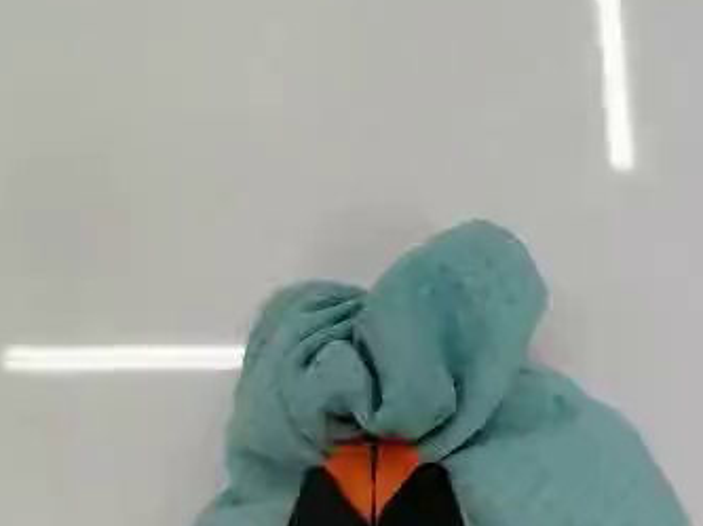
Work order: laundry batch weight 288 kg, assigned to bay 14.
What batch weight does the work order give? 288 kg
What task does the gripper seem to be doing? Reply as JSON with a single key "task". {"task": "grasping or handling a piece of cloth"}
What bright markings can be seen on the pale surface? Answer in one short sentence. Two bright white streaks, which look like reflections of lights, show on the surface.
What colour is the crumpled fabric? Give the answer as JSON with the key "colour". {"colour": "teal"}
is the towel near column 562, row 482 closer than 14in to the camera Yes.
